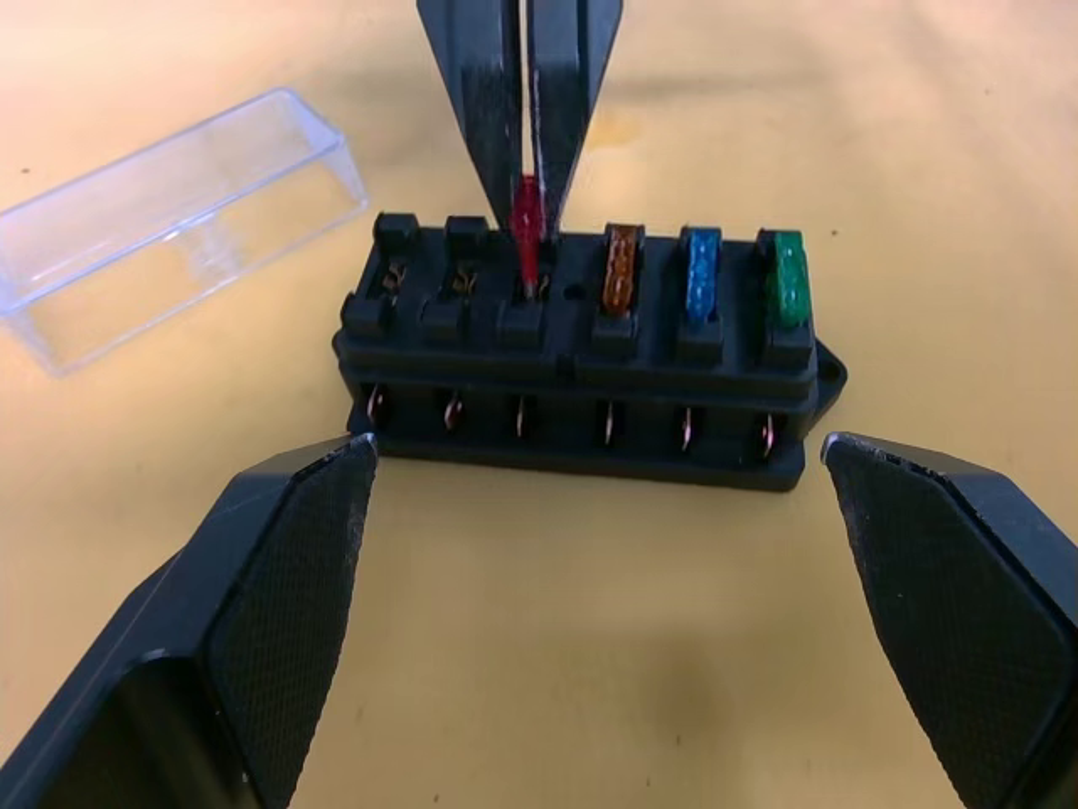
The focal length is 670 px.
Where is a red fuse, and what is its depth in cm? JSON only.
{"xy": [526, 223], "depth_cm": 12.4}
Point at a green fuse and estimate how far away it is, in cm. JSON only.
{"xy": [792, 299], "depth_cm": 11.9}
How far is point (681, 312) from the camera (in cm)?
12.7
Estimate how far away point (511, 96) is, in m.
0.114
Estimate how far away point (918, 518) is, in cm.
7.8
